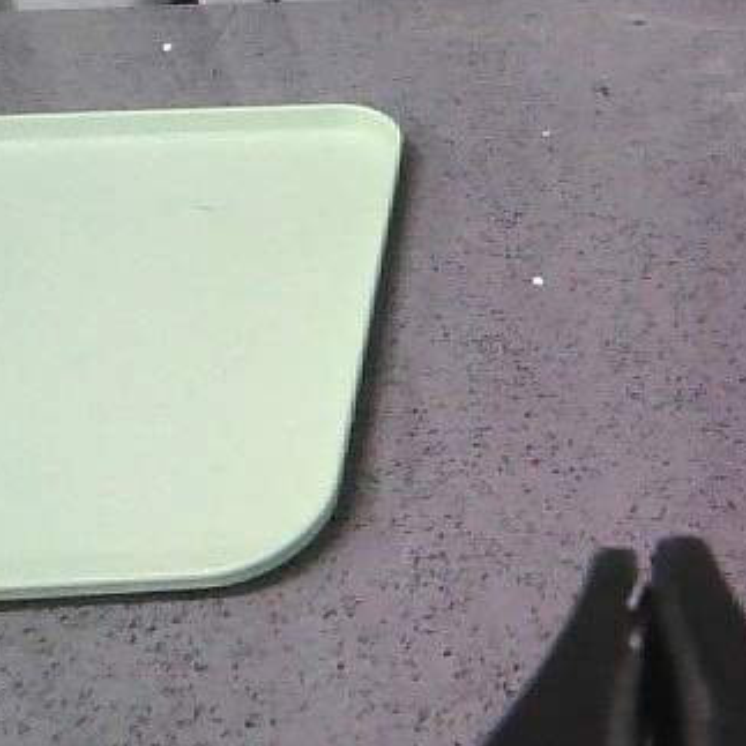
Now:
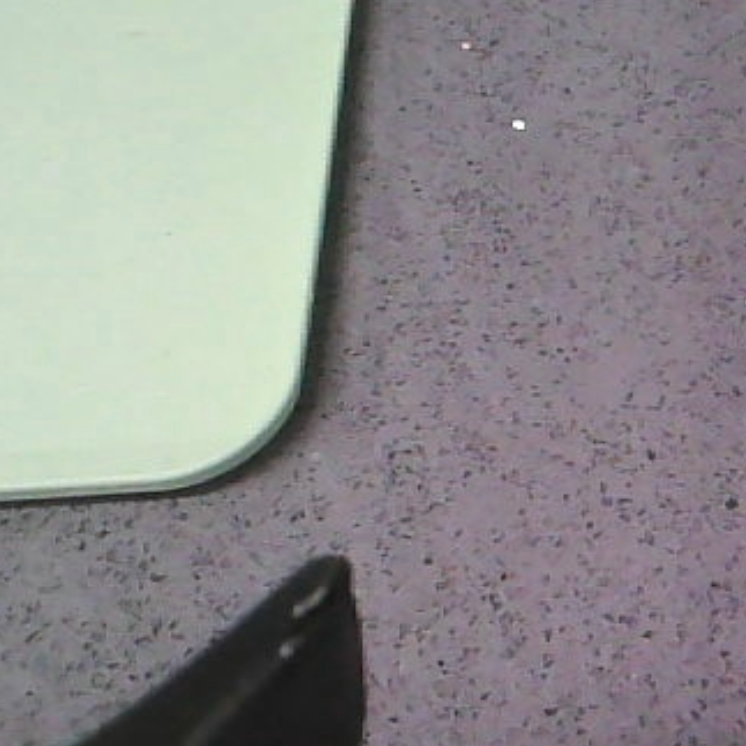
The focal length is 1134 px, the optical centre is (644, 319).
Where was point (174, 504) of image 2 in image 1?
[218, 603]
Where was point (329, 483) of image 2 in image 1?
[359, 585]
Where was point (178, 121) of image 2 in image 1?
[238, 279]
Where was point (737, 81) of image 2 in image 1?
[732, 245]
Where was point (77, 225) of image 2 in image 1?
[143, 365]
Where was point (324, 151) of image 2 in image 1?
[366, 301]
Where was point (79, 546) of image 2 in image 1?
[130, 639]
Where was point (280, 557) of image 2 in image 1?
[313, 650]
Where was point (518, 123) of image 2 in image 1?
[537, 279]
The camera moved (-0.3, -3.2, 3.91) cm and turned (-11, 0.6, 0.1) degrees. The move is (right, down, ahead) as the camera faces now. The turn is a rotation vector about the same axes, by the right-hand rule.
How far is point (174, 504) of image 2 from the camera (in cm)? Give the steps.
In image 1: (218, 603)
Lens distortion: small
With the camera's turn undone = (218, 603) rotated by (11, -0.6, -0.1) degrees = (217, 381)
Shift in y = 381 − 504 = -123 px
Pixels from centre = 381 − 319 = 62 px
Depth = (focal length × move down − pixels from centre × move ahead) ÷ shift = (1134 × (-3.2) − 62 × 3.91) ÷ (-123) = (-3628.8 − 242.42) ÷ (-123) = -3871.22 ÷ (-123) = 31.5 cm
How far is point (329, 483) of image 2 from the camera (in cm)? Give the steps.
In image 1: (359, 585)
Lens distortion: small
With the camera's turn undone = (359, 585) rotated by (11, -0.6, -0.1) degrees = (354, 363)
Shift in y = 363 − 483 = -120 px
Pixels from centre = 363 − 319 = 44 px
Depth = (focal length × move down − pixels from centre × move ahead) ÷ shift = (1134 × (-3.2) − 44 × 3.91) ÷ (-120) = (-3628.8 − 172.04) ÷ (-120) = -3800.84 ÷ (-120) = 31.7 cm
